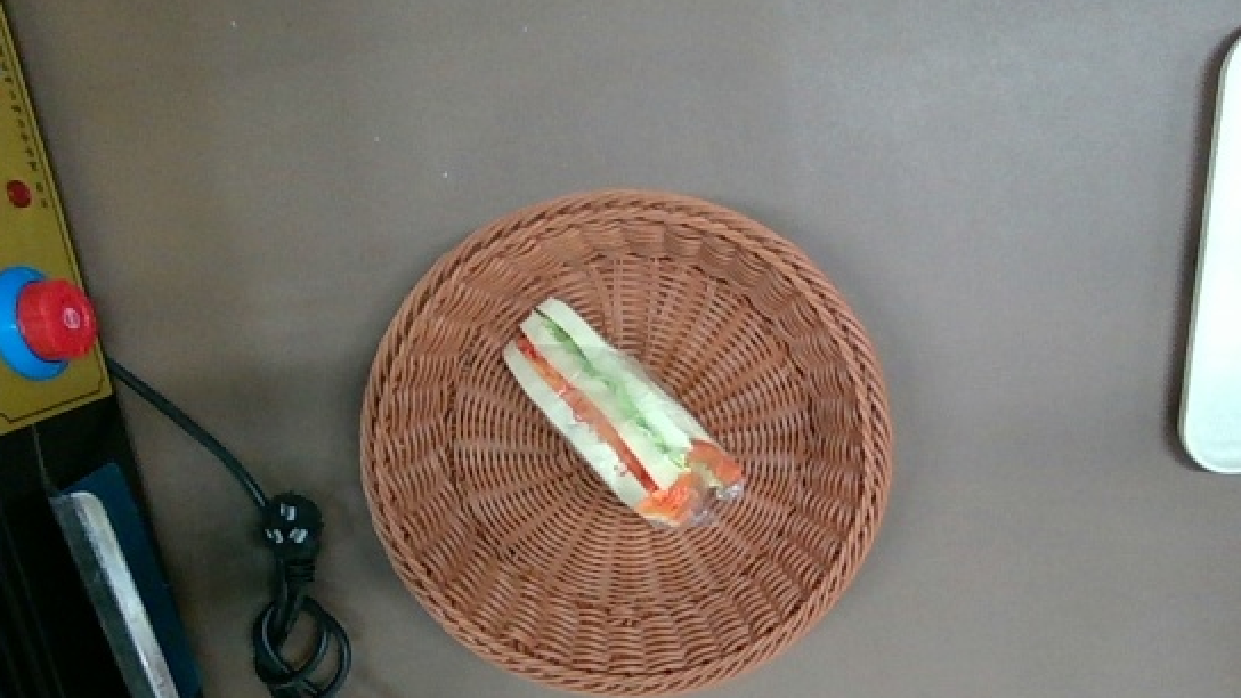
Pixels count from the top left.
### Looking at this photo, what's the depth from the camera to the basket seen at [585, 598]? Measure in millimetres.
About 558 mm

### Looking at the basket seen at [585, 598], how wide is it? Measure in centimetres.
About 29.3 cm

